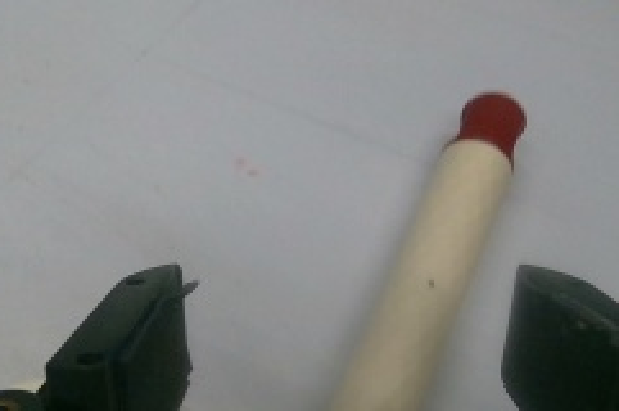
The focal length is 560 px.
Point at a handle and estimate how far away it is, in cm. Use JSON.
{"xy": [414, 327], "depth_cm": 15.4}
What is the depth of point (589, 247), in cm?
18.4
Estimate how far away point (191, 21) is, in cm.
23.0
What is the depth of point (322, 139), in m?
0.20
